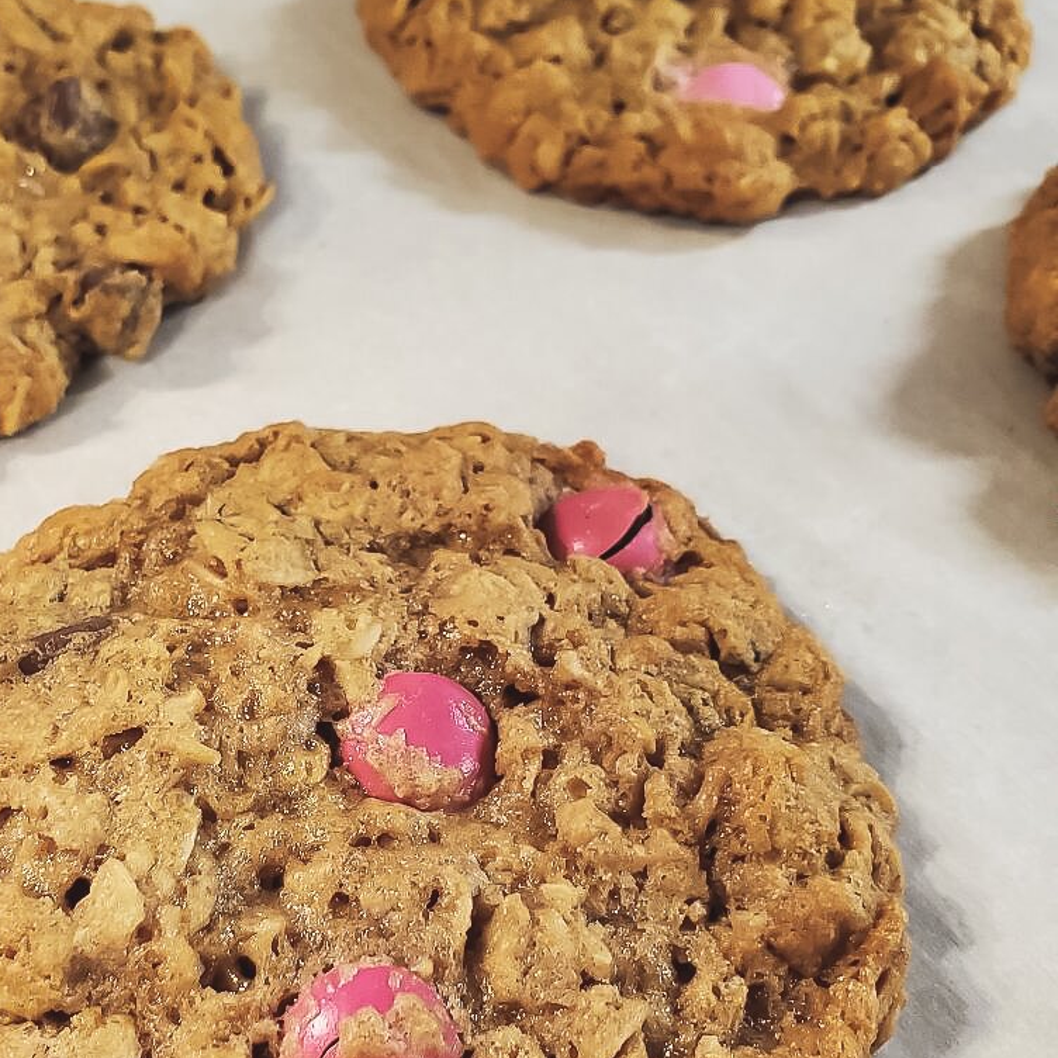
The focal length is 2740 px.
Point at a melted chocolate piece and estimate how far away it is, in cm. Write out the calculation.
Location: (65, 125)
Endpoints: (4, 131), (114, 120)
Size in the image = sqrt((114 - 4)^2 + (131 - 120)^2) = 111 px
Actual size: about 1.1 cm
Depth = focal length * actual size / size in the image = 2740 * 1.1 / 111 = 27.2 cm
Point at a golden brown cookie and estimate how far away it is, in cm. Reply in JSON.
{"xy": [286, 864], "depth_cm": 21.6}
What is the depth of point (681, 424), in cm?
27.2
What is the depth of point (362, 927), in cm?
21.0
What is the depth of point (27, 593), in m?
0.24
